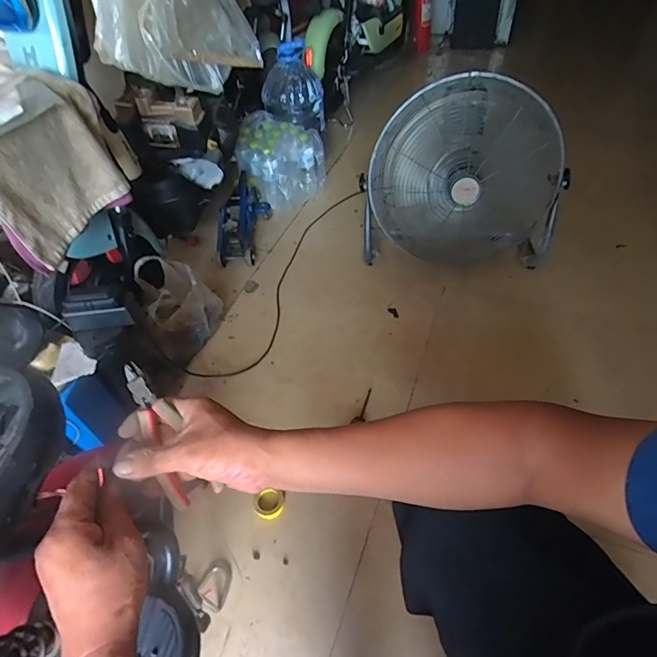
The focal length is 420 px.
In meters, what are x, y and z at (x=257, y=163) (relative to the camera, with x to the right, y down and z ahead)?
(-0.246, -0.575, 1.474)

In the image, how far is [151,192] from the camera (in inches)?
44.77

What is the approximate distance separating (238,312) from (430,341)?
1.864ft

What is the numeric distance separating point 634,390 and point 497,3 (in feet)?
6.992

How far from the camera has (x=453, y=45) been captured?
2348 mm

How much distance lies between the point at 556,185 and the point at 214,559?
3.894ft

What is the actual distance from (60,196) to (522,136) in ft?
3.386

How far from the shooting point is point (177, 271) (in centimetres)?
105.9

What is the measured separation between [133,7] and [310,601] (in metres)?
1.131

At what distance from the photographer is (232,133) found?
126.8 cm

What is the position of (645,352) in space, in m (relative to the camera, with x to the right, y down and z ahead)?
(0.791, 0.060, 1.059)

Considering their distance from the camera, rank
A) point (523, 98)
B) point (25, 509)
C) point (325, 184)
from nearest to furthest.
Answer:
1. point (25, 509)
2. point (523, 98)
3. point (325, 184)

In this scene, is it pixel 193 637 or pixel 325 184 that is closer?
pixel 193 637

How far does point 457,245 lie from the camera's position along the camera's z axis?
51.26 inches

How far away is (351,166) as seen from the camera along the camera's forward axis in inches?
66.53

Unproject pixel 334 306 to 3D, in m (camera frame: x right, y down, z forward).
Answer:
(0.019, -0.063, 1.240)

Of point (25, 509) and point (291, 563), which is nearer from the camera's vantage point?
point (25, 509)

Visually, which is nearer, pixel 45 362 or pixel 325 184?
pixel 45 362

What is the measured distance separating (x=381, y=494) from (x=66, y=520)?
0.859ft

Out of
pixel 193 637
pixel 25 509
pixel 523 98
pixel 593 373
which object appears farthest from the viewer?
pixel 593 373

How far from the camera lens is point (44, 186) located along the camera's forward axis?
0.759 metres

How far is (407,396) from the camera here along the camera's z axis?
1028 millimetres

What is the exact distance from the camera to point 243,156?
59.74 inches
